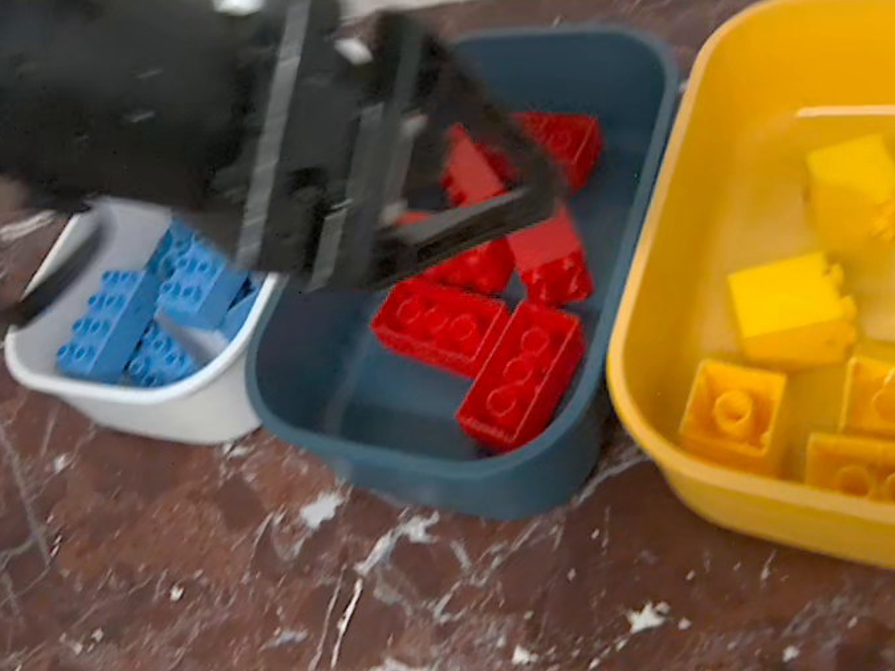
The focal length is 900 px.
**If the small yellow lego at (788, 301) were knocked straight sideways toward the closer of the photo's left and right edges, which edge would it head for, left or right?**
Right

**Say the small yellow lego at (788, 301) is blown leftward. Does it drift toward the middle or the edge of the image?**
The middle

